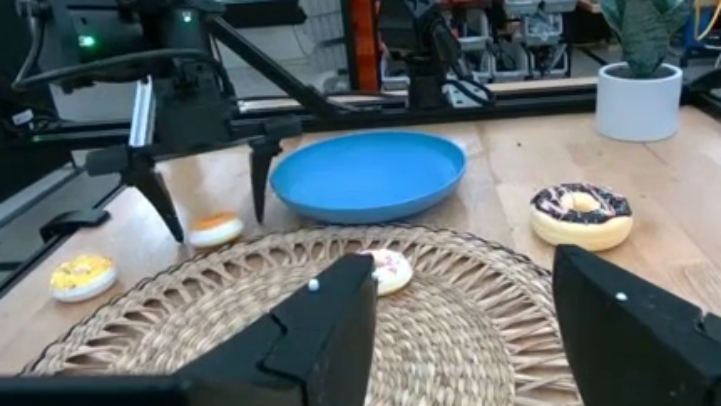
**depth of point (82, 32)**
Maybe 40.8 centimetres.

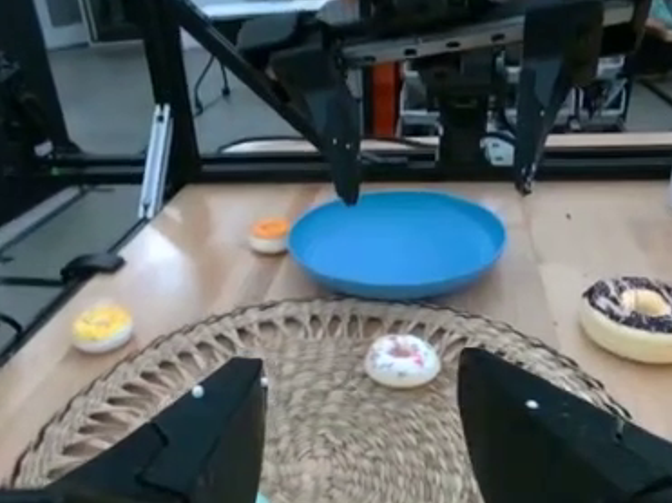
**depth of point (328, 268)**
Maybe 53.0 centimetres.

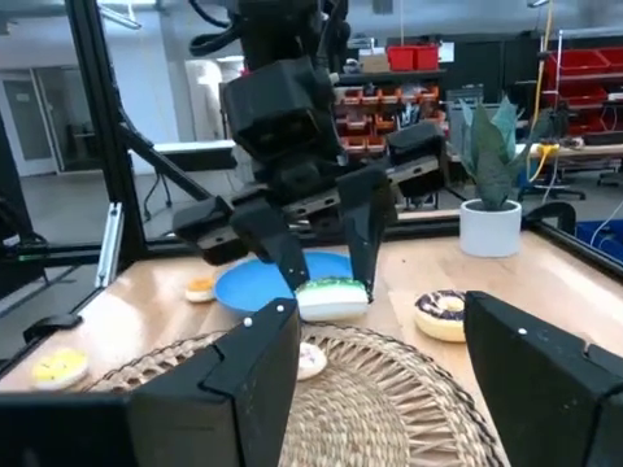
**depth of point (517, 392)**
Maybe 7.8 centimetres.

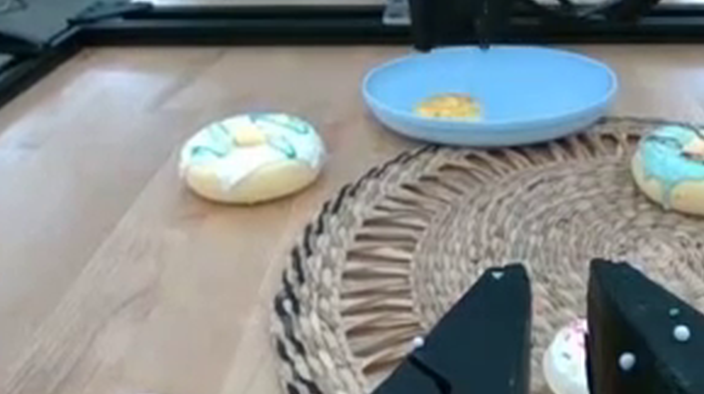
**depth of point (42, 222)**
Maybe 48.3 centimetres.

